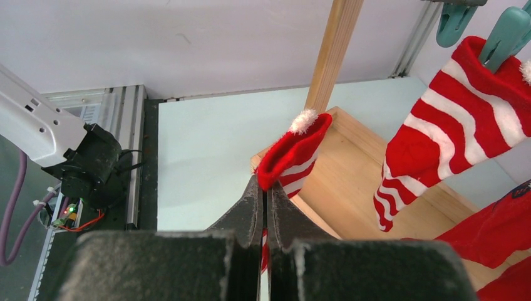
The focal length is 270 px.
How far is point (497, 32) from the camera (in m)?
0.160
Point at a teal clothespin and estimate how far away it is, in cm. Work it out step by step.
Position in the image: (456, 15)
Edge pixels: (440, 22), (465, 28)
Apparent size = sqrt((465 - 440)^2 + (28 - 22)^2) = 26 px
Actual size: about 1.7 cm
Distance = focal length * actual size / apparent size = 270 * 1.7 / 26 = 17.7 cm
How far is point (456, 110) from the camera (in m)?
0.216
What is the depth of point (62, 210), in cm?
45.7
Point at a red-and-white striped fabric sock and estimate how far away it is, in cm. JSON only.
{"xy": [467, 121], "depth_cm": 20.9}
